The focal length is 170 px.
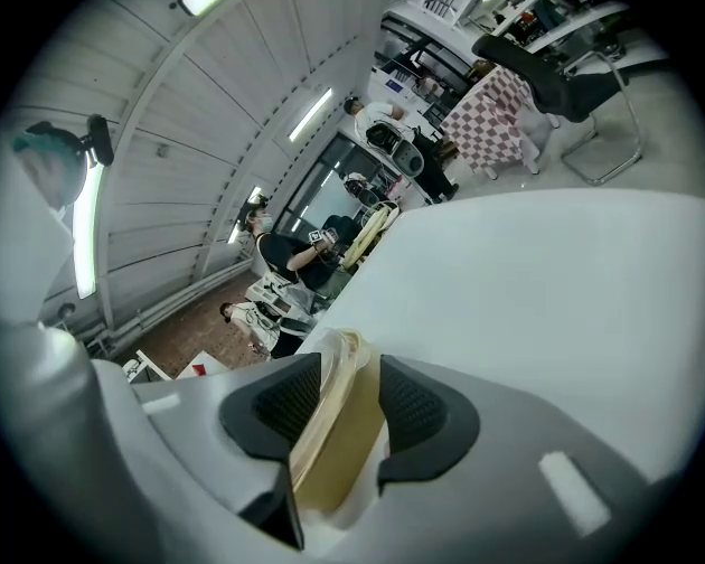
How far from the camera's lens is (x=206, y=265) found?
2.752 m

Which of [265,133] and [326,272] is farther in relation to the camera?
[265,133]

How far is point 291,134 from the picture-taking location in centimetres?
221.8

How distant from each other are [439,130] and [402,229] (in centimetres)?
537.6

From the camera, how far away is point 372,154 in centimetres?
405.6

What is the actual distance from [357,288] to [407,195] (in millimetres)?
4312

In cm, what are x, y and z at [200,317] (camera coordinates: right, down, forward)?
(-281.4, 68.9, 248.6)

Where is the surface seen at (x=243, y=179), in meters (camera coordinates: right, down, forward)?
(-1.840, -1.708, 2.256)

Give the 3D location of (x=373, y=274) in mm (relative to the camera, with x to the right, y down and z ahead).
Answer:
(44, -15, 354)

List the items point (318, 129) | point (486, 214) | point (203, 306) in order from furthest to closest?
point (318, 129) > point (203, 306) > point (486, 214)

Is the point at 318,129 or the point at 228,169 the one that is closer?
the point at 228,169

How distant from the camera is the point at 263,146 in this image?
6.799 feet

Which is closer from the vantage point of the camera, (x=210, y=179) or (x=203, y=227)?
(x=210, y=179)

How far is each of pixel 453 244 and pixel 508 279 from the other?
0.299 ft

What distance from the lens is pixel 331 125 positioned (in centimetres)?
351.4

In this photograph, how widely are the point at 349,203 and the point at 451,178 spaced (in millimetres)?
2896

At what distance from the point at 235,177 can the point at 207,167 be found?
0.638 m

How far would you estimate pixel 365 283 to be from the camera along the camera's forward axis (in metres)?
0.366

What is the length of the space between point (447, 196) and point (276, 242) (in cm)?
224.2

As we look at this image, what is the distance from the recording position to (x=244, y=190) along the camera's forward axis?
2.780 metres

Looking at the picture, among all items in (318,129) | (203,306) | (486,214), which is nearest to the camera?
(486,214)

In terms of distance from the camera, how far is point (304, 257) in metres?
0.937

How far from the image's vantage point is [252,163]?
216.8 centimetres
